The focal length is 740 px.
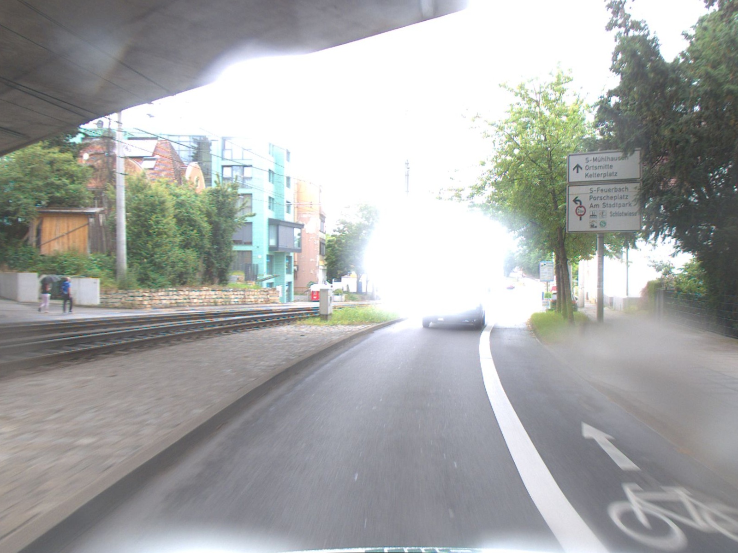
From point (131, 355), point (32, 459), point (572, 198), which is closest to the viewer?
point (32, 459)

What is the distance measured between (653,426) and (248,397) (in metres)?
4.48

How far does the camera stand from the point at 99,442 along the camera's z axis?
6.15 m

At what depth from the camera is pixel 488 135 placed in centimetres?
2528

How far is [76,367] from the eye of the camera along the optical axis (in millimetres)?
11661

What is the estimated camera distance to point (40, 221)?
49896 millimetres

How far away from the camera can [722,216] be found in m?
18.2

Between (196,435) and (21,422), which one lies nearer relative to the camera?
(196,435)

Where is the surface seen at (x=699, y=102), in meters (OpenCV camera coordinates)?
(8.26, -4.17, 18.44)

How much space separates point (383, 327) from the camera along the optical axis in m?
23.4

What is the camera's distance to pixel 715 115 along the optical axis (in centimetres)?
1861

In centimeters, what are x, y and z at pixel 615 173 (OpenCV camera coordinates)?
(663, -264, 1994)

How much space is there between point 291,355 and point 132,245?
38.7 m

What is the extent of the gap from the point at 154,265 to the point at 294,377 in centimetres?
4004

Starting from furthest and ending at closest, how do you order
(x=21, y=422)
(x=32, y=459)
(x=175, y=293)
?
(x=175, y=293), (x=21, y=422), (x=32, y=459)

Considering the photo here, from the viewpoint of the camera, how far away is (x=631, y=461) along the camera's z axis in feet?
20.3

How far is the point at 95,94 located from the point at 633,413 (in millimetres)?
17465

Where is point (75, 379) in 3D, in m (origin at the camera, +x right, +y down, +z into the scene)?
(-3.88, 1.30, 9.97)

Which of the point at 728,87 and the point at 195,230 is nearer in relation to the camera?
the point at 728,87

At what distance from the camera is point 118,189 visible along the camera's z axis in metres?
57.1

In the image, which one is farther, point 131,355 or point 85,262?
point 85,262

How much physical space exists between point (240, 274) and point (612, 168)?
58.7m

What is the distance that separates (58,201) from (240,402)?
4787 cm
